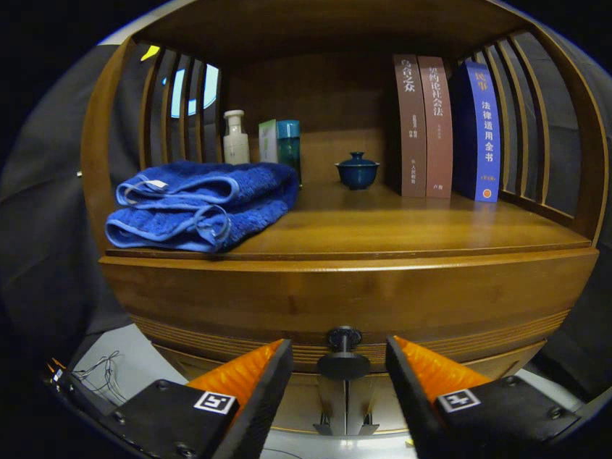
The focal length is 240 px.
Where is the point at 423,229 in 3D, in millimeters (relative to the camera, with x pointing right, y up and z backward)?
(99, 2, -183)

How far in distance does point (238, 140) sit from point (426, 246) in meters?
0.356

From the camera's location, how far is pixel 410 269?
127mm

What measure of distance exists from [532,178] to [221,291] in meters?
0.396

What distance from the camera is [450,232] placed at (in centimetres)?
17.1

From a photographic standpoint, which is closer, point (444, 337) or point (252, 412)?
point (252, 412)

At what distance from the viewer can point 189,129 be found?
35.3 cm

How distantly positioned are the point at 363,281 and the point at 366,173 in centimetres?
26.0

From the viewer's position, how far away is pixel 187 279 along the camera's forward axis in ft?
0.507

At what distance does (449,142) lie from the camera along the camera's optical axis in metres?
0.266

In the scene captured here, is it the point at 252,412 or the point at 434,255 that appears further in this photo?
the point at 434,255

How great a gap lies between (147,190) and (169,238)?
0.238 ft

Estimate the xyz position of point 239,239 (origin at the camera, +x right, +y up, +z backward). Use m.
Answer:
(-0.052, -0.008, -0.181)

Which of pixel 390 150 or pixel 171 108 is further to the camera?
pixel 390 150

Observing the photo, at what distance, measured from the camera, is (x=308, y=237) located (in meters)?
0.187

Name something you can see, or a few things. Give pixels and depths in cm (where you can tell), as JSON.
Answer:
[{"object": "black round knob", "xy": [343, 363]}, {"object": "small blue lidded cup", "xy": [357, 171], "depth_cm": 34.7}, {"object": "pale pump bottle", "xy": [236, 139], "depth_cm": 37.1}, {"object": "teal box", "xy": [286, 142], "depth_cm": 35.6}, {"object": "wooden countertop", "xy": [421, 229], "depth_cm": 18.2}, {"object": "folded blue towel", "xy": [200, 205]}]

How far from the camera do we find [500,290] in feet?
0.387

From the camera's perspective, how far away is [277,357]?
0.366 feet
